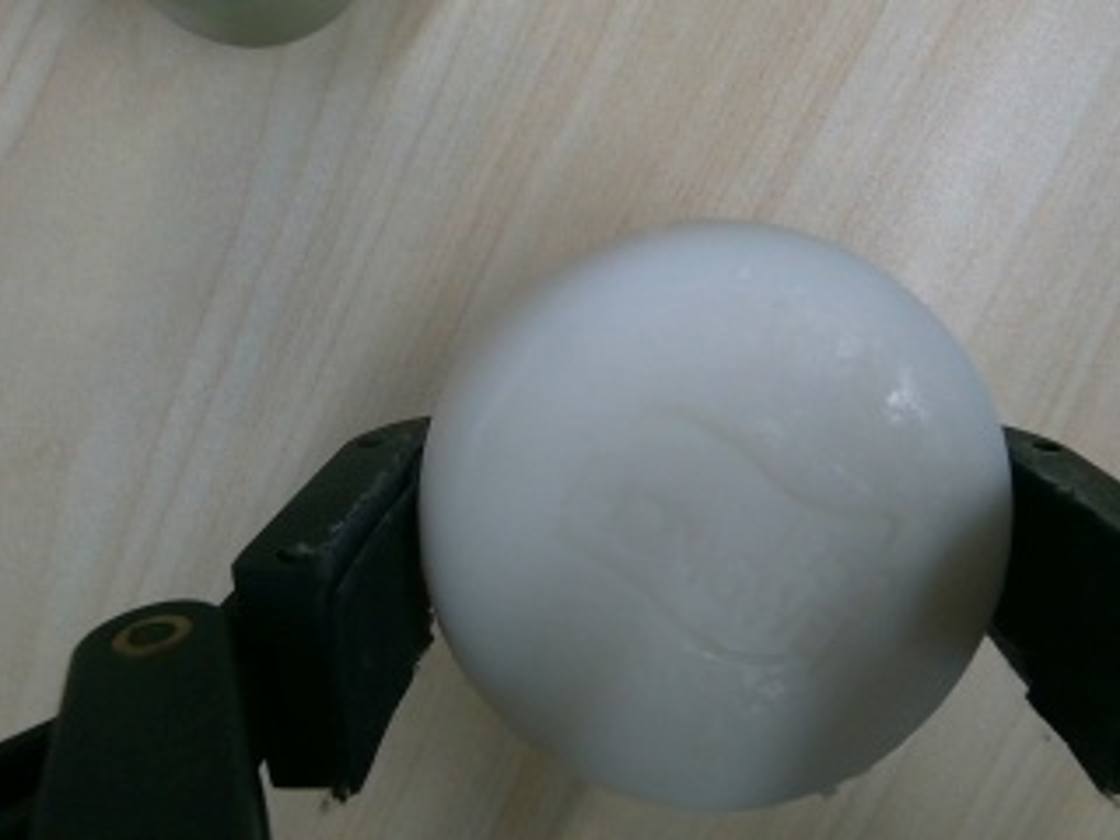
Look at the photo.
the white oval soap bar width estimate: 6.0 cm
